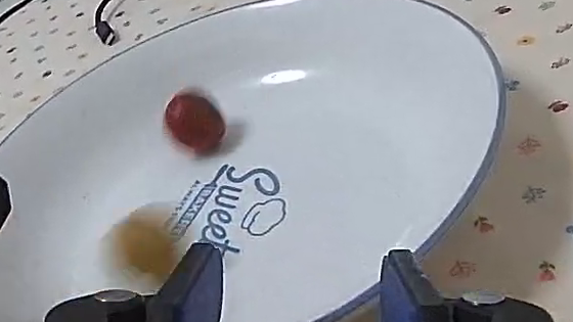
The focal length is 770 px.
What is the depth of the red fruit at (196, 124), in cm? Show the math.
True size: about 2.8 cm
Edge pixels: (171, 99), (219, 147)
Apparent size = sqrt((219 - 171)^2 + (147 - 99)^2) = 68 px
Depth = focal length * true size / apparent size = 770 * 2.8 / 68 = 31.7 cm
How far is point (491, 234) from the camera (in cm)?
23.2
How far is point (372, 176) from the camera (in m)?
0.264
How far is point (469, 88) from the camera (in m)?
0.249
